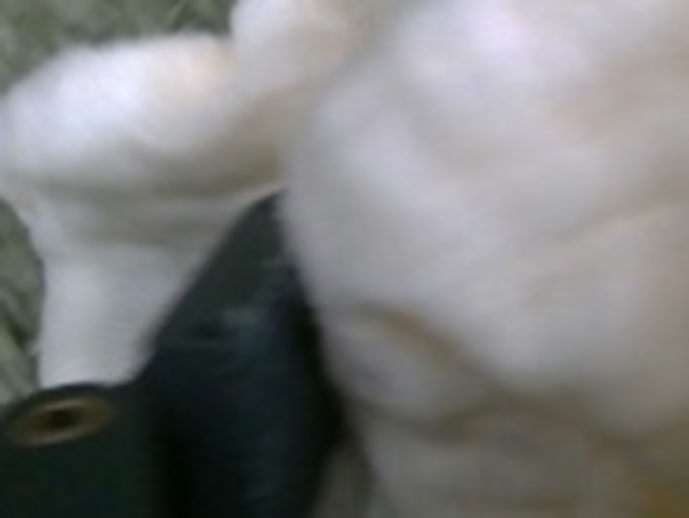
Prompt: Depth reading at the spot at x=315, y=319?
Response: 0.085 m

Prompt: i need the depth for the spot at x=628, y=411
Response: 0.073 m

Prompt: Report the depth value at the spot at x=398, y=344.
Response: 0.081 m

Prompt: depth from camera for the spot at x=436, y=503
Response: 0.085 m

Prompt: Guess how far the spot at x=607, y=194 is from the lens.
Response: 0.074 m

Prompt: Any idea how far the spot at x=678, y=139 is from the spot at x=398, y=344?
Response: 0.030 m

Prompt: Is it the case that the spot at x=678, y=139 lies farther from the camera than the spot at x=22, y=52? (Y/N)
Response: N

